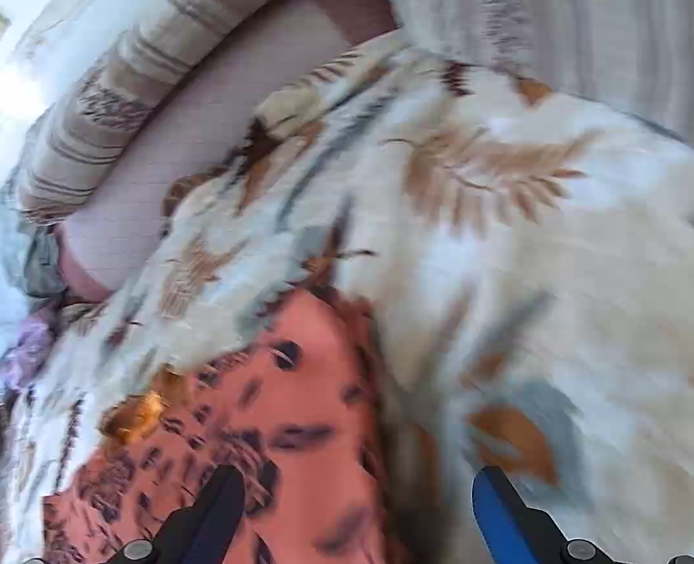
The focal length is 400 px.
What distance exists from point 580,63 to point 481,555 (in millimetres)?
324

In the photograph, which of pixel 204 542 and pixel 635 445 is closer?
pixel 204 542

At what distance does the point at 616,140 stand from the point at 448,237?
13.7cm

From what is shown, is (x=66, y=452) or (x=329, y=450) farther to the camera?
(x=66, y=452)

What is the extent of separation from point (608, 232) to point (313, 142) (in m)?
0.37

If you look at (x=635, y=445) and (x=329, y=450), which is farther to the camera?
(x=329, y=450)

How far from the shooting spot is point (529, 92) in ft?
0.94

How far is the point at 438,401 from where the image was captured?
171 mm

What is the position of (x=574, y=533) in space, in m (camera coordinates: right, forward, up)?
(0.082, 0.103, -0.084)

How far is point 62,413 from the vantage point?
0.50m

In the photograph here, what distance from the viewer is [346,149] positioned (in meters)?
0.39

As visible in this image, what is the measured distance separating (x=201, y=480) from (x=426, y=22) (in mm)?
494

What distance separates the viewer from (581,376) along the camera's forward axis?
0.14 m

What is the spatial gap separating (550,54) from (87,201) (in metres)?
0.70

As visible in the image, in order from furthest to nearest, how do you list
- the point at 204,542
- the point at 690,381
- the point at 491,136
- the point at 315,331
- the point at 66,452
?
the point at 66,452 > the point at 491,136 > the point at 315,331 > the point at 690,381 > the point at 204,542

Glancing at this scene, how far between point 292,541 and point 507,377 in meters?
0.12

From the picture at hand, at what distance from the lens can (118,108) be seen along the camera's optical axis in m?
0.47

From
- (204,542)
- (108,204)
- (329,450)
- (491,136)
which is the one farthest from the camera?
(108,204)

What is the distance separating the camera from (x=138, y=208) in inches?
23.56

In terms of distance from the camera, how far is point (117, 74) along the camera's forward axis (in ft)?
1.39

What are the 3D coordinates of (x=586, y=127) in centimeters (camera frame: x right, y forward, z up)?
(16.4, 22.9, 11.7)

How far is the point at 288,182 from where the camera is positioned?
0.43m

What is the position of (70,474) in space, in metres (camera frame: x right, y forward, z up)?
(-0.373, 0.387, -0.233)
